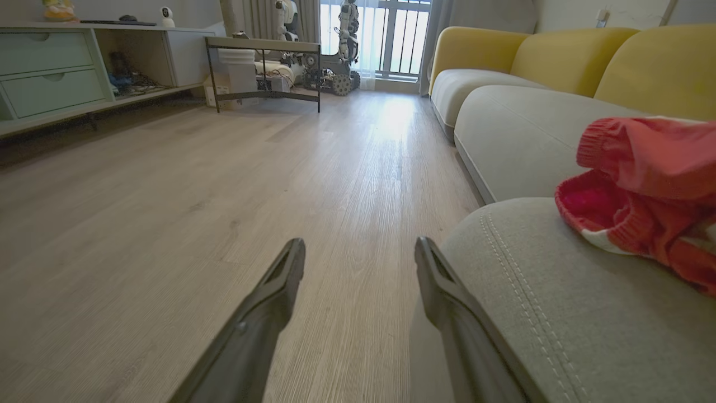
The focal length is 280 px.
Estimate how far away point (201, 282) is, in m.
0.62
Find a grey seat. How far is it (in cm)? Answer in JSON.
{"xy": [531, 290], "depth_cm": 19.4}
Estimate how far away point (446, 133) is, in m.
1.65
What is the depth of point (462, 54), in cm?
238.0
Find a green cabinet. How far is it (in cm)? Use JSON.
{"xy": [50, 84], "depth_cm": 109.4}
